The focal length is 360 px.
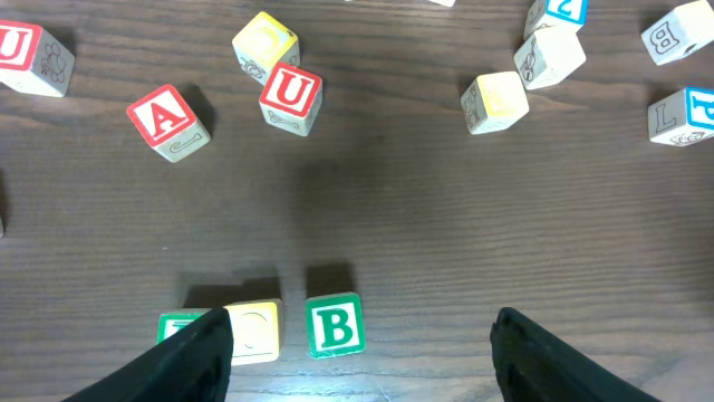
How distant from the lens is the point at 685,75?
0.288 metres

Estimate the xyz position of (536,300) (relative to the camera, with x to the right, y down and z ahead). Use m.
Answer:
(0.117, 0.066, 0.239)

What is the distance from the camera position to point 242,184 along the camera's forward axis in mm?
234

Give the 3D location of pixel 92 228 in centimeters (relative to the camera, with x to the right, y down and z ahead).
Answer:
(-16.3, 1.6, 21.9)

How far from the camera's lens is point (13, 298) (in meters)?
0.207

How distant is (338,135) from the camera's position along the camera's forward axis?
0.247 metres

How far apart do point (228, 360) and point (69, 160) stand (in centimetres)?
20.7

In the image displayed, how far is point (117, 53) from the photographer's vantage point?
0.793ft

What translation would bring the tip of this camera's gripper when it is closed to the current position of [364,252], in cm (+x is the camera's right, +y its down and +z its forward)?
(0.4, -0.1, 13.8)

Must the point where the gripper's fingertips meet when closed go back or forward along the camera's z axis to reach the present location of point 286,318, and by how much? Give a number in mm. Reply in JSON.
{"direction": "forward", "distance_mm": 125}

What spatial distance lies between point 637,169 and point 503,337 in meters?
0.253

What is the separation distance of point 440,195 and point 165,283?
0.182 m

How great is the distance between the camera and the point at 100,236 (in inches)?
8.60

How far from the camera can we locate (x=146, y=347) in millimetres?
209

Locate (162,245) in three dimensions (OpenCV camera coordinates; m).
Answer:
(-0.121, 0.027, 0.221)

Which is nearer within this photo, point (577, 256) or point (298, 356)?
point (298, 356)

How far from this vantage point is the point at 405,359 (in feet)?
0.732

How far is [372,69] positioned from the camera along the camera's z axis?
25.9cm

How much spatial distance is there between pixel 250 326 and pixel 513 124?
0.723 ft

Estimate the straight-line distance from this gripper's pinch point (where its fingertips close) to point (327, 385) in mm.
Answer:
144

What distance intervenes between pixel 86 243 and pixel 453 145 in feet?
0.795

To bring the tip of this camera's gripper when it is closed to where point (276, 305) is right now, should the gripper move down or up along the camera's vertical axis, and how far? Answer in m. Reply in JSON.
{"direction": "down", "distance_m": 0.022}

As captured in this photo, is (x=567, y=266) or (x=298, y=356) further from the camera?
(x=567, y=266)

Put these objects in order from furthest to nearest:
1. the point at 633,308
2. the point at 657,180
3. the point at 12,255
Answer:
the point at 657,180, the point at 633,308, the point at 12,255

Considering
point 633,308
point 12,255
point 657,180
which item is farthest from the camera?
point 657,180

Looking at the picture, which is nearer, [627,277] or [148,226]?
[148,226]

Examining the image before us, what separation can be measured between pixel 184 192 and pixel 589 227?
0.900ft
